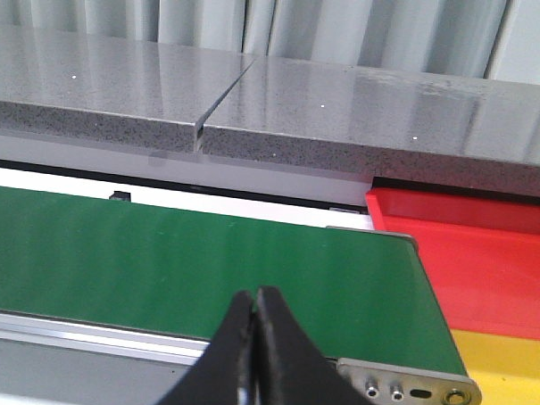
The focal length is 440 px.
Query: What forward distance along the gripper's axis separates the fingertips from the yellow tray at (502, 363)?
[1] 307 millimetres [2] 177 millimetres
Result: 2
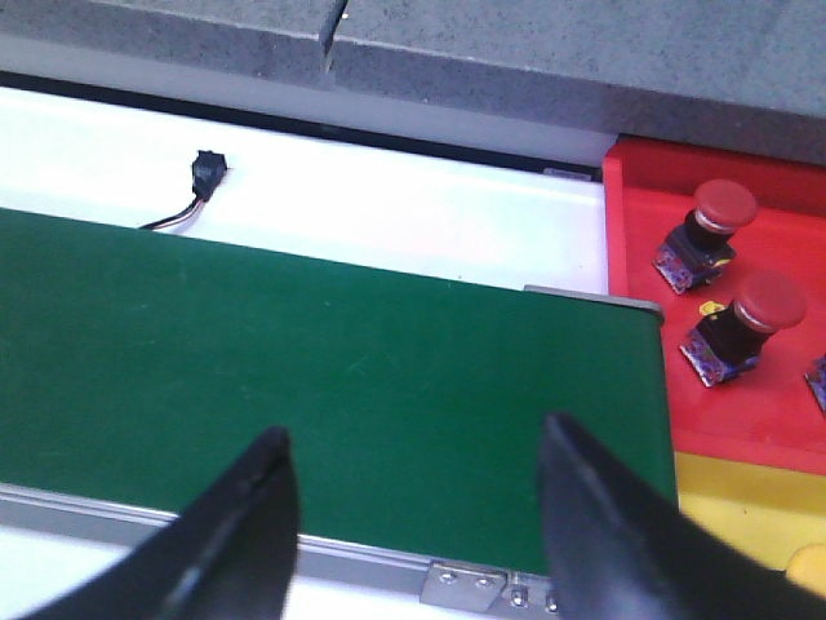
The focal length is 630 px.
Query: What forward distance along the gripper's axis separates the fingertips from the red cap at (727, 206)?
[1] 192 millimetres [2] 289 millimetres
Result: 2
